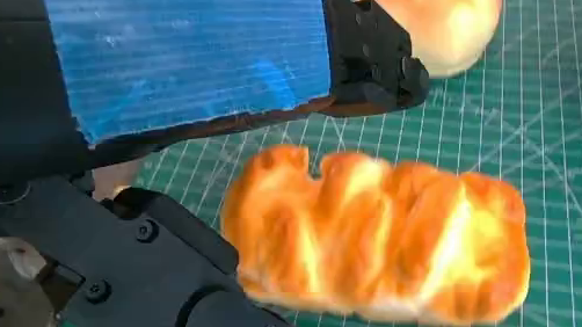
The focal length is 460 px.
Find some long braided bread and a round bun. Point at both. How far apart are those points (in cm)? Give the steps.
Long braided bread: pixel (383, 237), depth ≈ 15.3 cm
Round bun: pixel (435, 0), depth ≈ 21.6 cm
Gap across the image ≈ 11.0 cm
Depth gap = 21.6 − 15.3 = 6.3 cm
Straight-line distance = √(gap across the image² + depth gap²) = √(11.0² + 6.3²) = 12.7 cm
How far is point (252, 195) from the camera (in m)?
0.163
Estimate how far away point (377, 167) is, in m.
0.171
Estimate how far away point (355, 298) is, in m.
0.156
